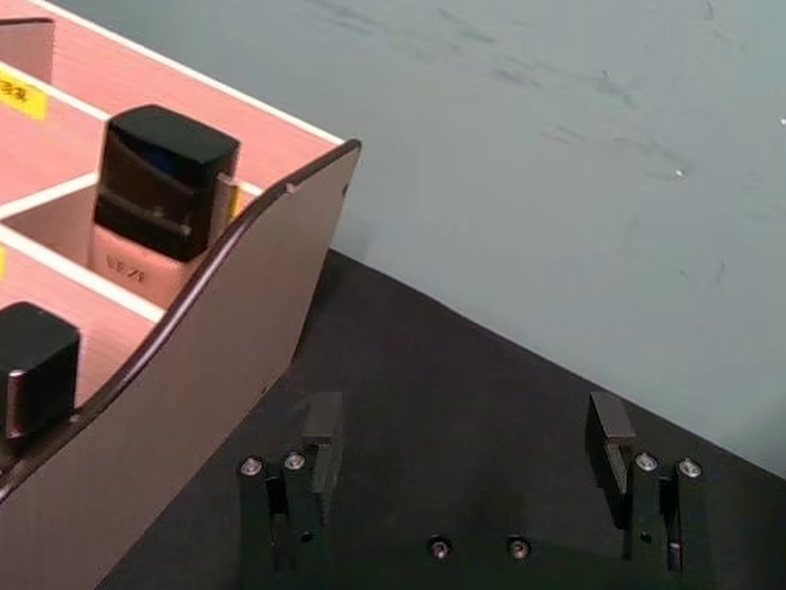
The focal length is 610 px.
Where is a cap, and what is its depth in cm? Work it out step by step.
Position in the image: (164, 160)
Opposite edges: (138, 242), (181, 115)
Size in the image = √((181 − 138)² + (242 − 115)²) = 134 px
Real size ≈ 4.6 cm
Distance from the camera = focal length × real size ÷ size in the image = 610 × 4.6 ÷ 134 = 20.9 cm
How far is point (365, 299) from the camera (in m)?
0.407
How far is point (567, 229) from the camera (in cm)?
40.8
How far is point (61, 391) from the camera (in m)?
0.149
